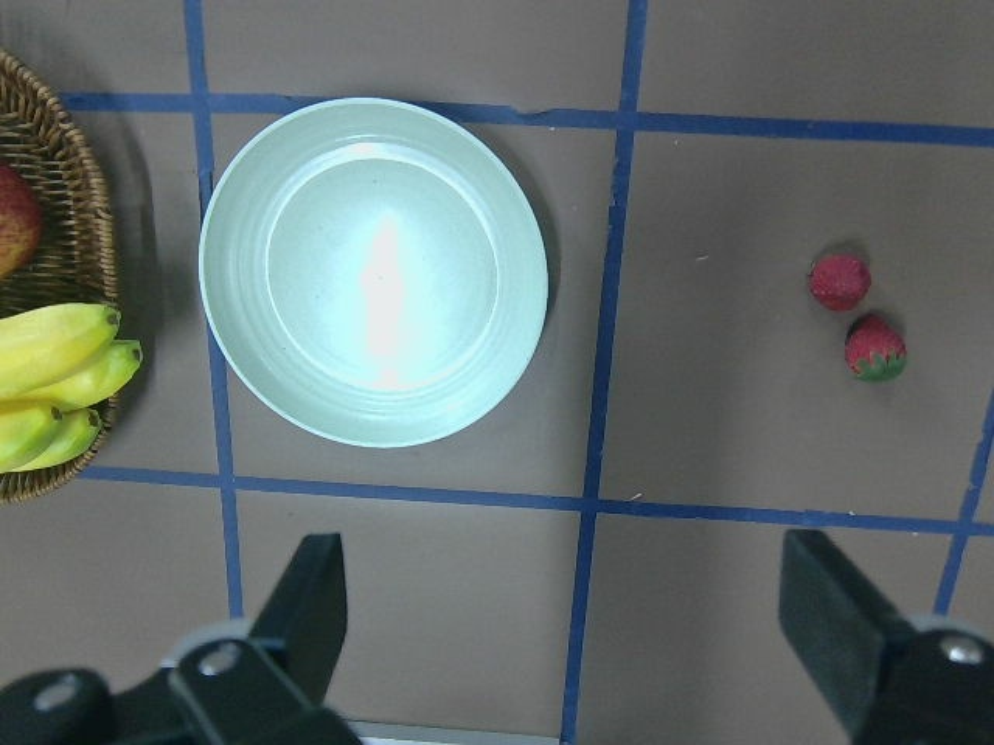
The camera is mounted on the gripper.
How far is the red berry near column 841, row 280 from the fingertips, broken down into sideways, up-down and forward-back?
Answer: Right: 16.4cm, up: 3.7cm, forward: 25.5cm.
how far till the fingertips are even with the plate near column 375, row 278
Answer: 28.2cm.
Across and up/down, how far is the plate near column 375, row 278 from where the TCP is pointing?
Answer: Left: 9.8cm, up: 3.6cm.
